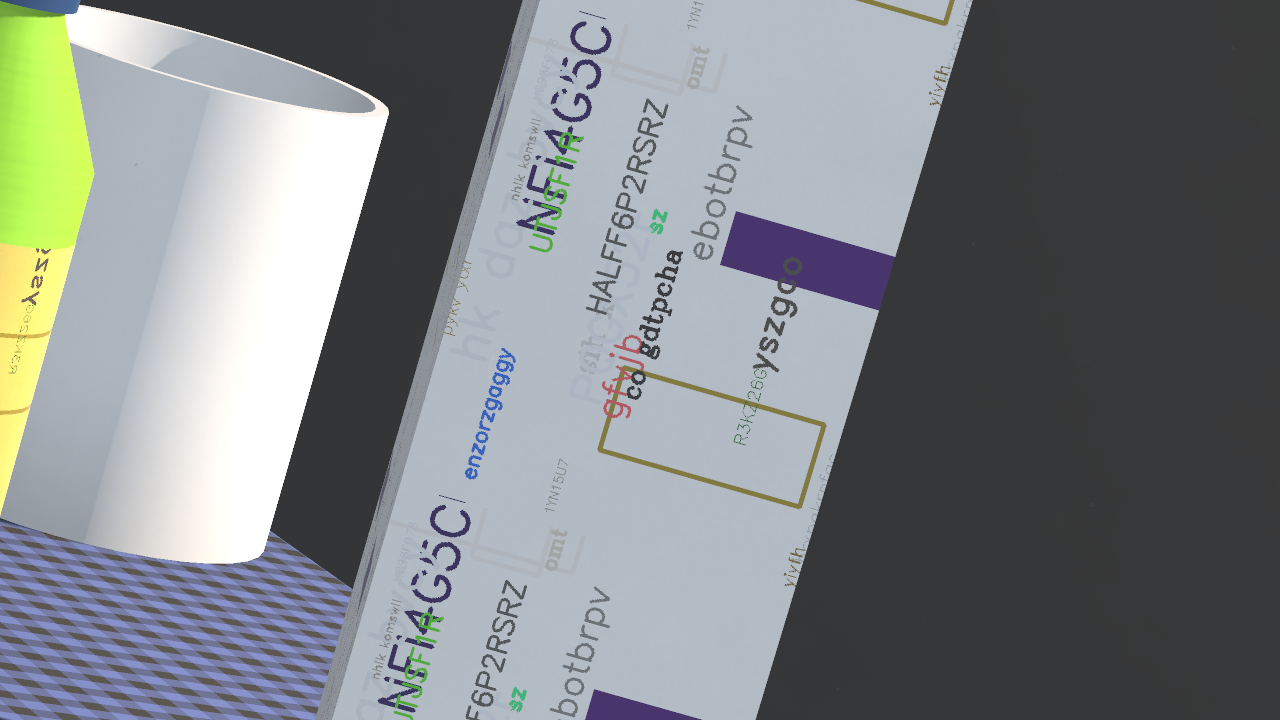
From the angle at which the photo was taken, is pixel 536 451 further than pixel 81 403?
No

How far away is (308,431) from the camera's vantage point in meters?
3.62

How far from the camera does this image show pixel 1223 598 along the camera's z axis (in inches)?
133.34

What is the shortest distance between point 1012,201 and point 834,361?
2.58 m

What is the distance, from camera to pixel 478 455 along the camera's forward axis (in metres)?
0.86

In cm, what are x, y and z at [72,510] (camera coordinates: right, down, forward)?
(-12.1, 3.2, 117.9)

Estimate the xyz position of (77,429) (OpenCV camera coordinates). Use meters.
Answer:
(-0.119, 0.015, 1.176)

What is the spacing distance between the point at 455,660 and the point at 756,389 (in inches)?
2.51

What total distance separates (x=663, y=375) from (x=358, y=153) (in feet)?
1.12

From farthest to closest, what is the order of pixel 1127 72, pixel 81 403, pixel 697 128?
pixel 1127 72
pixel 81 403
pixel 697 128

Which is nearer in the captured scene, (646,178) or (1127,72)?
(646,178)

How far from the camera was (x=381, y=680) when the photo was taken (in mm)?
870

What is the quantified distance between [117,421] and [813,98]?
13.92 inches

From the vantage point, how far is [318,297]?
119.8 cm

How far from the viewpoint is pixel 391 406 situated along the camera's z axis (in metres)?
3.60

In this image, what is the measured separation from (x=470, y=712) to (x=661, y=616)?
1.33 inches

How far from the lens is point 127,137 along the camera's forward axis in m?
1.17

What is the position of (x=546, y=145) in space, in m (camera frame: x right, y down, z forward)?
(-0.014, -0.033, 0.856)

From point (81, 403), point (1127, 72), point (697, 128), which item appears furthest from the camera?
point (1127, 72)

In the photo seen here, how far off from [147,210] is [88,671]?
0.435 ft

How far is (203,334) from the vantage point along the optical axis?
1.18 meters

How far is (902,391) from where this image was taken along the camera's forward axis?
346.2 centimetres
